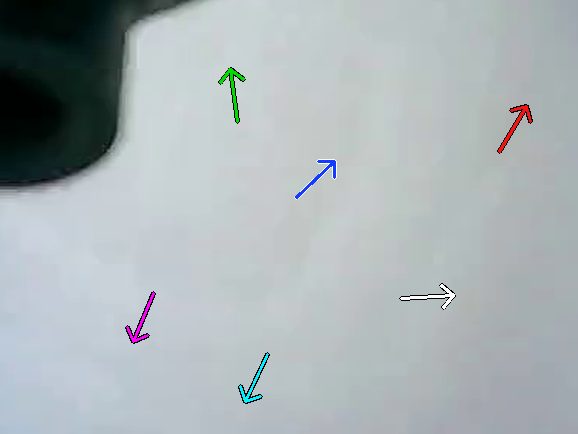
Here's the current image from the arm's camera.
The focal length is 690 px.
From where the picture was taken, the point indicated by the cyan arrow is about 26.0 centimetres away.
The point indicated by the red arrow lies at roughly 24.1 centimetres from the camera.
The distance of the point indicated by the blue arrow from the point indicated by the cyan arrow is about 9.5 centimetres.
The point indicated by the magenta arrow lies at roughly 25.6 centimetres from the camera.
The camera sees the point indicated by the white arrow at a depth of 25.4 centimetres.
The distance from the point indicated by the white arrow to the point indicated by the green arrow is 11.4 centimetres.
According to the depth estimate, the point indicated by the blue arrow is 24.5 centimetres from the camera.
